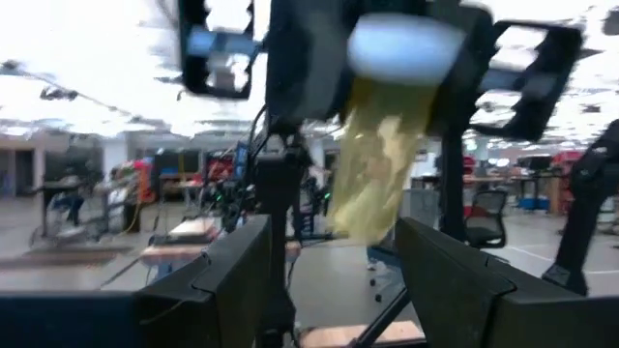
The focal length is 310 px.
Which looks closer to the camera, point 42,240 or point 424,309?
point 424,309

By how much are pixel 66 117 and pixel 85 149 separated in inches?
22.75

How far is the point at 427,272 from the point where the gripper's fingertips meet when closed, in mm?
33

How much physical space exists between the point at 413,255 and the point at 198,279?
0.061 metres

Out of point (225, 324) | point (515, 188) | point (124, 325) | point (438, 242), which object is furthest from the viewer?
point (515, 188)

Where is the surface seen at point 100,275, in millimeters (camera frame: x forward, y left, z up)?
(3369, 2298, -1067)

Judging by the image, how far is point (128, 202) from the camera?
5.462m

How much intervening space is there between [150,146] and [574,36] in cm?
617.5

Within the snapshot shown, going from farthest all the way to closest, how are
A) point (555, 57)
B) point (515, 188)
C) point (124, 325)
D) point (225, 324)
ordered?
point (515, 188) > point (555, 57) > point (225, 324) > point (124, 325)

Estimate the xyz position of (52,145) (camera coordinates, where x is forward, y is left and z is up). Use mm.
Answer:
(5137, 4293, 520)

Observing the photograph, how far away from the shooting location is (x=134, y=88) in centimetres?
530.7

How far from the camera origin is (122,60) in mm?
4853

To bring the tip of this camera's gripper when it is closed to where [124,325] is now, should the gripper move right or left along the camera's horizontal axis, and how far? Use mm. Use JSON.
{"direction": "left", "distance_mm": 31}

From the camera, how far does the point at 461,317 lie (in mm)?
71

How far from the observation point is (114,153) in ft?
17.754

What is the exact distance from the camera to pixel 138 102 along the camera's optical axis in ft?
17.446

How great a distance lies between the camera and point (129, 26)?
14.117 ft

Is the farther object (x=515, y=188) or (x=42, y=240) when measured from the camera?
(x=515, y=188)

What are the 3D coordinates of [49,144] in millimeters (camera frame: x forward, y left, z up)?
(5124, 4331, 534)

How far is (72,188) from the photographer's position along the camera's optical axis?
5202 millimetres

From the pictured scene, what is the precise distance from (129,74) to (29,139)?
1943mm

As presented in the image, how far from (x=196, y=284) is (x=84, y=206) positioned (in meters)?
6.466

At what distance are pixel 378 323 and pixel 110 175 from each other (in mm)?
6025

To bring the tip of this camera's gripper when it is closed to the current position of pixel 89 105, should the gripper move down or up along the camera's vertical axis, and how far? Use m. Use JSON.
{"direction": "up", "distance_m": 1.190}

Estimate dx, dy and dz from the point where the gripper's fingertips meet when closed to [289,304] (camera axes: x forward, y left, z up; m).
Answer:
(0.469, 0.051, -0.218)

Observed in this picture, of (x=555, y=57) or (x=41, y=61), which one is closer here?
(x=555, y=57)

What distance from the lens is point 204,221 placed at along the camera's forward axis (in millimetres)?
2064
